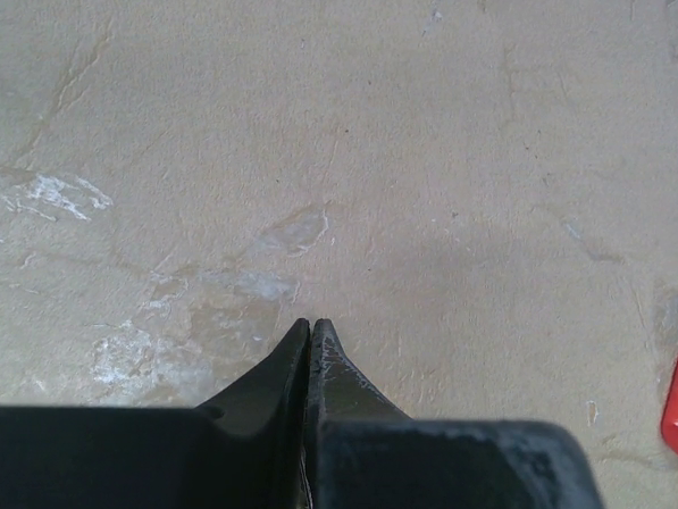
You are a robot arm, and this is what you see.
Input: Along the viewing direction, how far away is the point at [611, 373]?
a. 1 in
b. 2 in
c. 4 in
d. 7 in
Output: d.
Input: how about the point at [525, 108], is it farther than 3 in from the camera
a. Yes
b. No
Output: a.
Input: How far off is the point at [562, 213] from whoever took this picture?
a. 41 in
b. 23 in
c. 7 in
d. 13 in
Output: c.
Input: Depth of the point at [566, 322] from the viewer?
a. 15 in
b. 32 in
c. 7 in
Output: c.
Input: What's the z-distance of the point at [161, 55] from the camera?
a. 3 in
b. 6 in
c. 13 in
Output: b.
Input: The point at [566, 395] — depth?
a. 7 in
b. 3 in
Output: a.
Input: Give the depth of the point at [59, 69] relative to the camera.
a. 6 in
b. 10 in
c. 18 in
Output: a.
